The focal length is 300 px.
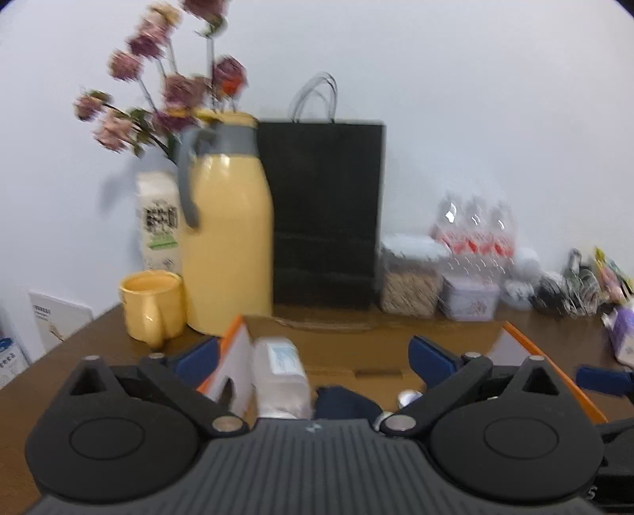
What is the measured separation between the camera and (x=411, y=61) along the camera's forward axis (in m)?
0.49

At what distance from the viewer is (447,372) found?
0.321 feet

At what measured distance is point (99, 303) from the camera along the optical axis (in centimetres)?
71.8

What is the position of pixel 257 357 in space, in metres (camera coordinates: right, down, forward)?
(-0.052, 0.084, 0.255)

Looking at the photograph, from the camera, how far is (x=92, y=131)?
583 millimetres

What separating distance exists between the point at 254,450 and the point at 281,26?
0.71m

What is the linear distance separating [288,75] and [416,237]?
1.420ft

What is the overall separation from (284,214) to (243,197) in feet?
0.45

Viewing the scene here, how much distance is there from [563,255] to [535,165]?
0.823 ft

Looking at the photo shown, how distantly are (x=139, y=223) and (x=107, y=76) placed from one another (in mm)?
523

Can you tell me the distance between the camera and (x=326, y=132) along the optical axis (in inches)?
18.02

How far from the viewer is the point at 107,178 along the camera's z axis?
0.62m

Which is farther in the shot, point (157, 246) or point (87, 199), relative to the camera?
point (87, 199)

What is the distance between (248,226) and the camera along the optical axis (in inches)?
15.06

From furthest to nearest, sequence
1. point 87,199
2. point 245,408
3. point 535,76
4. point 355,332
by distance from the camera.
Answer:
point 87,199 → point 535,76 → point 355,332 → point 245,408

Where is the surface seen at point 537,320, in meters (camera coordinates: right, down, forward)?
(0.464, 0.116, 0.482)

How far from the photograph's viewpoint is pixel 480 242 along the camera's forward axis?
1.756 feet

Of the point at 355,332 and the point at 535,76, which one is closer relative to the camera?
the point at 355,332

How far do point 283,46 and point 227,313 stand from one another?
54.7 centimetres

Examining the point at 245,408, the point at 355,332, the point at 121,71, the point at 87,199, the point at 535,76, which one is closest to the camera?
the point at 245,408

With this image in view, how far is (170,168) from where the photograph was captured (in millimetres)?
597

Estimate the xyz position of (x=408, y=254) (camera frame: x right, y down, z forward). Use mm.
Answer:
(152, -18, 467)

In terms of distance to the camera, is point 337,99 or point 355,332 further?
point 337,99
